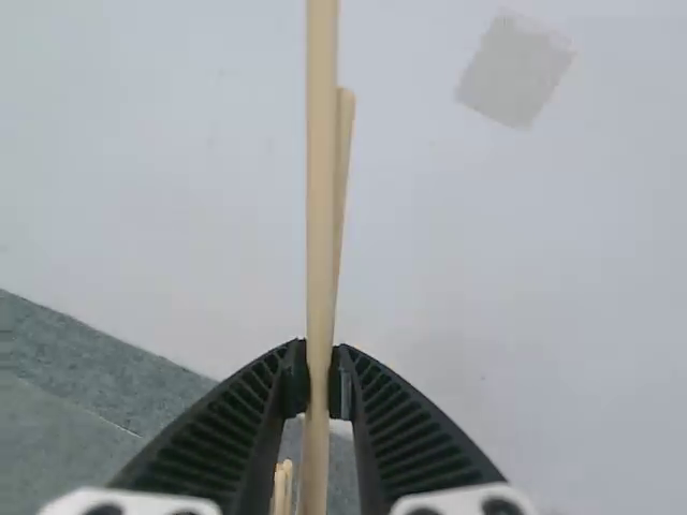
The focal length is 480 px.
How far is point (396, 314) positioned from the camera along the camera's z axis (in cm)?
43.4

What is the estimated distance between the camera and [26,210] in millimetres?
469

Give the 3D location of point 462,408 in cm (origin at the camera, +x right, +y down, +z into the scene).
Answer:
(10.4, 14.4, 46.5)

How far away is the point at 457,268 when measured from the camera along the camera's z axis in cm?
40.2

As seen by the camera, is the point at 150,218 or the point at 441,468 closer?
the point at 441,468

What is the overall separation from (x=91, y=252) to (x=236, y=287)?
149mm

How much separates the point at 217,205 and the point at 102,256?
0.142 m

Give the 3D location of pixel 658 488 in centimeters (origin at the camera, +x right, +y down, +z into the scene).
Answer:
(29.1, 22.0, 46.1)

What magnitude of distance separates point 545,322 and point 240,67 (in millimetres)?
319

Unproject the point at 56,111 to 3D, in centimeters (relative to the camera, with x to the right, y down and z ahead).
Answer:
(-25.6, -12.7, 41.8)

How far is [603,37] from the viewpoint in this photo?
0.310 metres

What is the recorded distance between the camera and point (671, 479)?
454 millimetres

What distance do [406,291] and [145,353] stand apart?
0.269 m

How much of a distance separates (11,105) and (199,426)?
0.463m

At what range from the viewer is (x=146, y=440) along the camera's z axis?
41.1cm

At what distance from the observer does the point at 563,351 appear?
41.6 centimetres

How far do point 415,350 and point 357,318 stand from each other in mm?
61

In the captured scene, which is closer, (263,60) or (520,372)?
(263,60)

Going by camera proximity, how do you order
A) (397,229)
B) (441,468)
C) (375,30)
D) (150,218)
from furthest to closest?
(150,218)
(397,229)
(375,30)
(441,468)

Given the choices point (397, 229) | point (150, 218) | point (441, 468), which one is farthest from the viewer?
point (150, 218)

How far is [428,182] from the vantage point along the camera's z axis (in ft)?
1.231

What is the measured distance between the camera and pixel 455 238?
1.281ft
